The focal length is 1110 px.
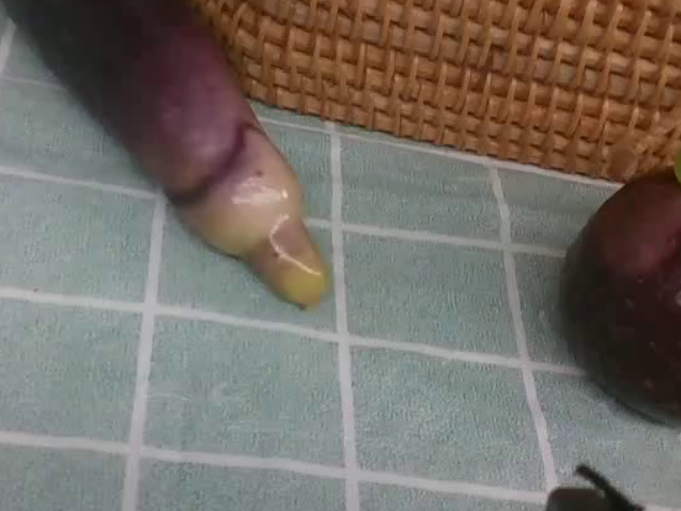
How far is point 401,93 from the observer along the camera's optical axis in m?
0.320

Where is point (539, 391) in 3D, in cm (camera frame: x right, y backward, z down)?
(5.1, -28.6, 3.5)

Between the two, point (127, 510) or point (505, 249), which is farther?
point (505, 249)

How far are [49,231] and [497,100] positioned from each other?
13.1 cm

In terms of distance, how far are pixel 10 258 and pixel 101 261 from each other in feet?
0.073

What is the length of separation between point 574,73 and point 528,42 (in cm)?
1.6

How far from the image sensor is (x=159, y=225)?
29.2cm

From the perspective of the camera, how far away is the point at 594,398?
0.290 meters

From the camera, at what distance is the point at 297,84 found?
0.321 m

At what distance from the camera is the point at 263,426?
253mm

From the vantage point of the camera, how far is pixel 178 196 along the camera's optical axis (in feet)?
0.893

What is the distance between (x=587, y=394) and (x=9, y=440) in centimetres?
14.6

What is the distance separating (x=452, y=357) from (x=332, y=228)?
1.96 inches

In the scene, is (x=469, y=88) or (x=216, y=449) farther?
(x=469, y=88)

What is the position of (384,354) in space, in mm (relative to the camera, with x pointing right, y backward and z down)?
(11, -280, 25)

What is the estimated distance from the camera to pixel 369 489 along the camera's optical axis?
0.249 meters

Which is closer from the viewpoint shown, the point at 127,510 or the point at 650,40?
the point at 127,510

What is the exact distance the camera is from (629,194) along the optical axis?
26.4 cm

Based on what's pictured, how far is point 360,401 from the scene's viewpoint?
267mm

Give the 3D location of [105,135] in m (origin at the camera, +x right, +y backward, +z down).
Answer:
(-0.066, -0.312, -0.034)
